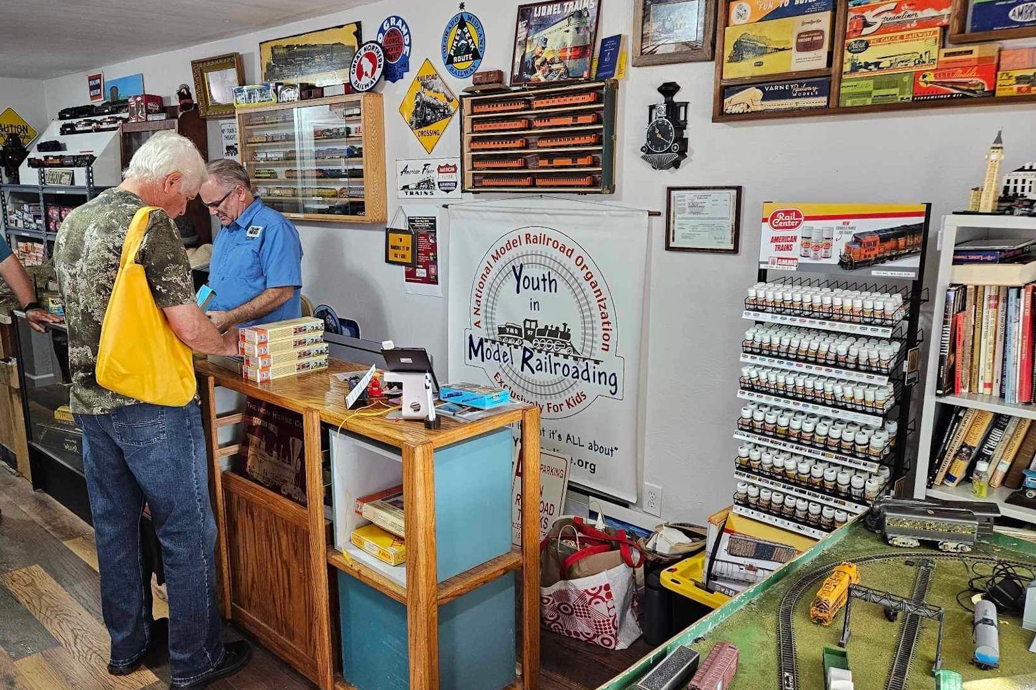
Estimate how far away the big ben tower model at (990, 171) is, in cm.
212.5
